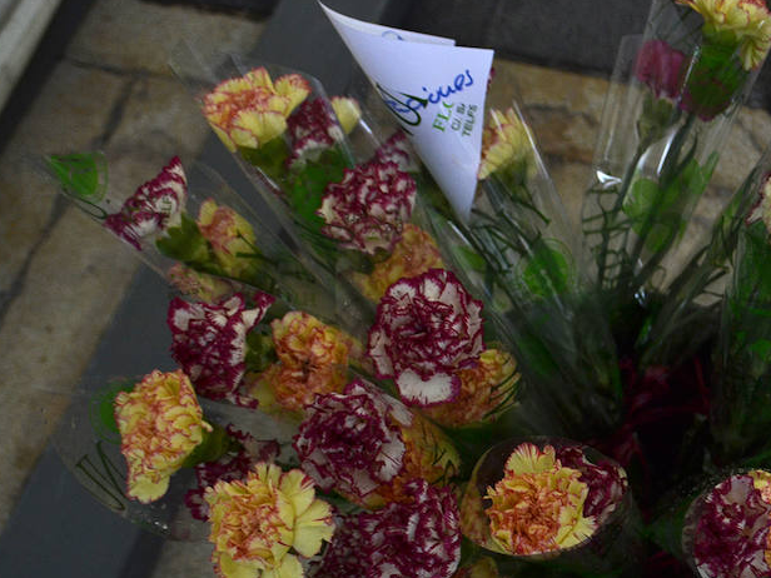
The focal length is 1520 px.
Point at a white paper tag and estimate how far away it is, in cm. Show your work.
Position in the image: (427, 96)
Edges: (322, 4), (474, 194)
Span in pixels = √((474 − 322)² + (194 − 4)²) = 243 px
Actual span ≈ 12.0 cm
Depth = focal length × actual span ÷ span in pixels = 1520 × 12.0 ÷ 243 = 75.1 cm
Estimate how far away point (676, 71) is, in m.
0.844
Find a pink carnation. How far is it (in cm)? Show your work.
Position in the image: (426, 337)
Edges: (413, 403), (438, 270)
Span in pixels = √((438 − 413)² + (403 − 270)²) = 135 px
Actual span ≈ 5.9 cm
Depth = focal length × actual span ÷ span in pixels = 1520 × 5.9 ÷ 135 = 66.4 cm
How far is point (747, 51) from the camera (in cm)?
81.5
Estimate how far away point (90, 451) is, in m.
0.761
